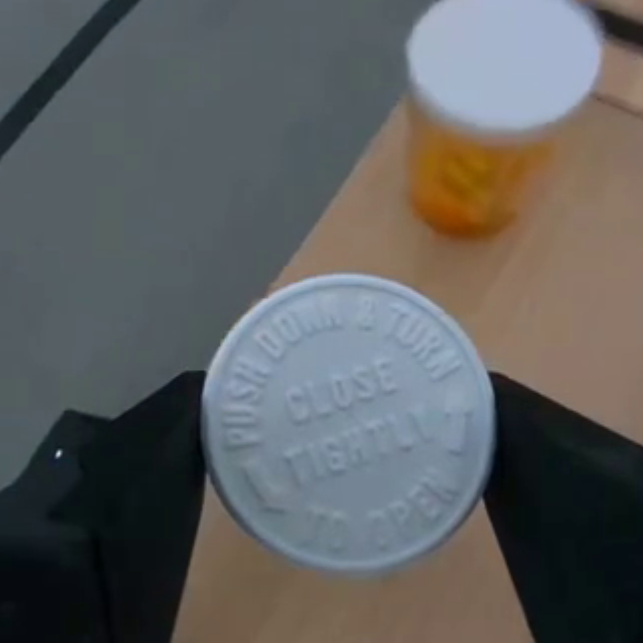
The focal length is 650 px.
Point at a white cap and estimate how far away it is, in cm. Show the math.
Position in the image: (349, 429)
Endpoints: (349, 275), (349, 573)
Size in the image = 573 − 275 = 298 px
Physical size ≈ 4.4 cm
Depth = focal length × physical size ÷ size in the image = 650 × 4.4 ÷ 298 = 9.6 cm
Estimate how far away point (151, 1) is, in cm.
156.2
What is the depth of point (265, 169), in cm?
137.2
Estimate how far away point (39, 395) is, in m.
1.26
